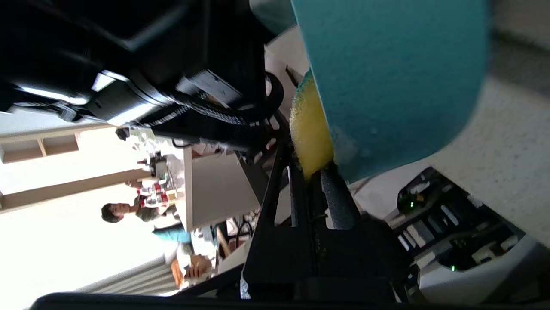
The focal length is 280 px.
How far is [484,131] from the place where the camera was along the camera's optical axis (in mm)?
252

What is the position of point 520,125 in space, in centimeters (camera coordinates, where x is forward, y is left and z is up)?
(22.9, -20.5, 2.4)

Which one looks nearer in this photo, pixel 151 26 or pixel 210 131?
pixel 151 26

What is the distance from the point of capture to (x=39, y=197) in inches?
120.87

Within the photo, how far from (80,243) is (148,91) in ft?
13.610

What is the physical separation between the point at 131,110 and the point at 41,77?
5.5 cm

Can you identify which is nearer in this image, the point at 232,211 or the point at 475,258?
the point at 475,258

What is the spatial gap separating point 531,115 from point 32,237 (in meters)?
4.232

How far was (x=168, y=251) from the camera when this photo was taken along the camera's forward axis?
13.455 ft

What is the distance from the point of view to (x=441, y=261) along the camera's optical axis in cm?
101.2

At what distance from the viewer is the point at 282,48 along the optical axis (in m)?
0.496

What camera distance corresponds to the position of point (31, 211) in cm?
300.9

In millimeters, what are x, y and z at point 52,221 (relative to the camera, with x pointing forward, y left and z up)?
(3154, 2567, -769)

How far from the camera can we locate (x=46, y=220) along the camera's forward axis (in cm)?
311.2

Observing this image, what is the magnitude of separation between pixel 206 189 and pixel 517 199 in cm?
192.8

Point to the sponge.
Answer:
(310, 129)

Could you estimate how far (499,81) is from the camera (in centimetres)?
24.0

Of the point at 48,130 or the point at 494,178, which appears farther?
the point at 48,130
